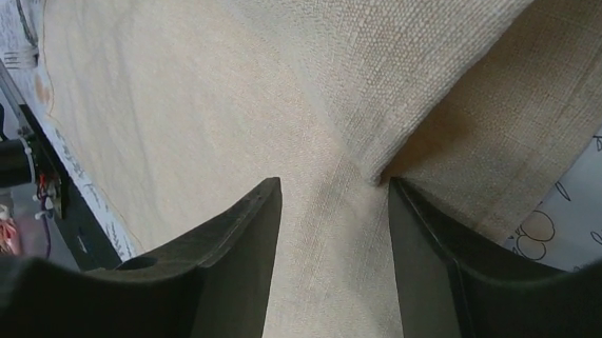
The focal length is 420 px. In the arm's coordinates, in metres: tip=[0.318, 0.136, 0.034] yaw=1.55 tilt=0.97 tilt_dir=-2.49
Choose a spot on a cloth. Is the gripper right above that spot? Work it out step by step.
Cloth: pixel (324, 16)
Spot straight below the gripper: (364, 177)
Offset right in the image: about 0.015 m (measured in the arm's xy plane; from this camera angle, the point appears left of the landing spot)
Offset up in the image: about 0.056 m
Image right, in the arm's axes = (cos(yaw), sin(yaw)) = (cos(1.55), sin(1.55)) = (0.021, 1.000)
Image up, in the arm's axes = (-sin(yaw), cos(yaw)) = (-1.000, 0.021)
Move = offset right * image right + offset up * image up = 0.015 * (0.021, 1.000) + 0.056 * (-1.000, 0.021) = (-0.056, 0.016) m
Goal = tip + move = (0.318, 0.136) + (-0.056, 0.016) = (0.262, 0.152) m
Length of the move = sqrt((-0.056)^2 + 0.016^2) = 0.058 m
Lined up (within 0.02 m)? 0.058 >= 0.02, so no
